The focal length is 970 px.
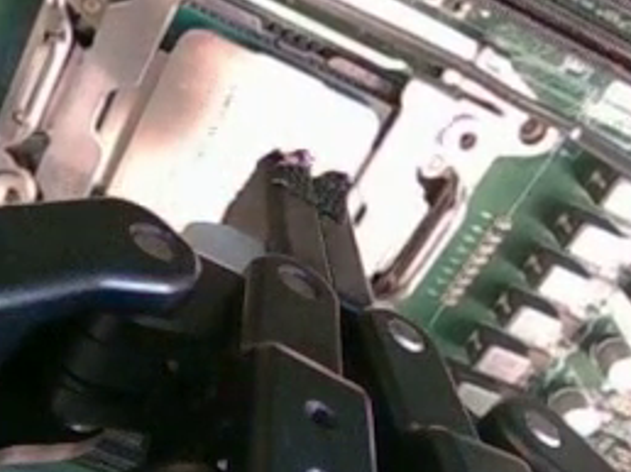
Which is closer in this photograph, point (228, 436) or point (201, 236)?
point (228, 436)

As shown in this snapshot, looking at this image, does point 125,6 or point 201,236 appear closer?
point 201,236

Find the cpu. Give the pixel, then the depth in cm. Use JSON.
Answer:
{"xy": [223, 125], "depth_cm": 16.9}

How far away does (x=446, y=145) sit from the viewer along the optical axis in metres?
0.175

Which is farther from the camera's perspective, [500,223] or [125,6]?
[500,223]

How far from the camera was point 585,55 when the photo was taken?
174 millimetres

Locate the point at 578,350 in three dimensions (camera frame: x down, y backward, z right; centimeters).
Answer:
(2.4, -20.9, 5.5)

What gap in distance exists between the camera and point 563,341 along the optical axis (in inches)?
8.18

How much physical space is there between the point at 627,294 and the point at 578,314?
0.034 feet

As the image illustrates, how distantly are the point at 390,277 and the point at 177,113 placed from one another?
0.053m

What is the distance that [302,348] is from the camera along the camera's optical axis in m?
0.109

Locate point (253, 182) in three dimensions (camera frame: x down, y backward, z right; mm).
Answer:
(-9, -163, -11)

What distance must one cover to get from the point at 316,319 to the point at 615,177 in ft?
0.287

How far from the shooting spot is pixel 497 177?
188 millimetres

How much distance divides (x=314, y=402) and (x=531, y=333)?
0.112 meters

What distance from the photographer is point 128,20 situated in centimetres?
16.0

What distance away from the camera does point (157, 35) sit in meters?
0.161

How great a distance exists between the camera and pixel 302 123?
170 millimetres
